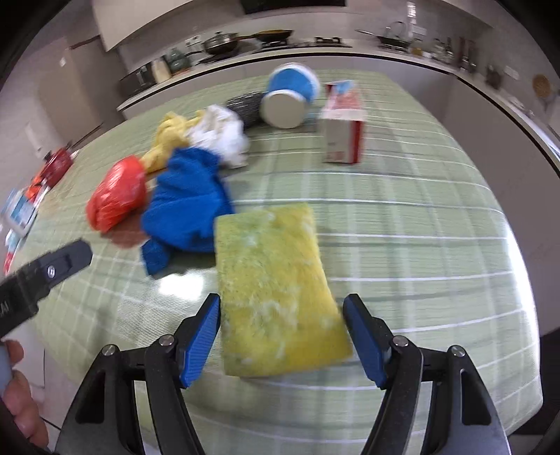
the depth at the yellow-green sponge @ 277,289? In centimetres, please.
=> 10.9
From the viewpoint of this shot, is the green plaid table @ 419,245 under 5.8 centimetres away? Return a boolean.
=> False
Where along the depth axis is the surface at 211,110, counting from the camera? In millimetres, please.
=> 209
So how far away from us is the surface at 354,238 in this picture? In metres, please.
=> 0.139
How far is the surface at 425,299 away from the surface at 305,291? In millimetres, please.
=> 79
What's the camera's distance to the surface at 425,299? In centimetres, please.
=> 11.0
